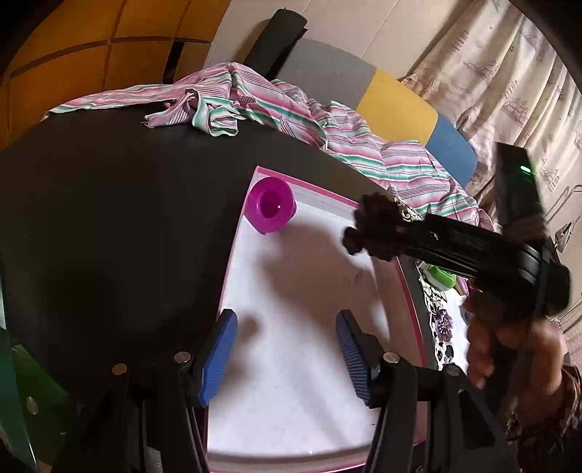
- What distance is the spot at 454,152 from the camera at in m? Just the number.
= 0.831
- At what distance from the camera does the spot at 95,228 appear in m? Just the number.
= 0.156
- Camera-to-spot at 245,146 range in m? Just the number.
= 0.350
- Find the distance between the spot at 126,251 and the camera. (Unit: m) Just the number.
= 0.160
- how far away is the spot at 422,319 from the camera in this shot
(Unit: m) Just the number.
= 0.256
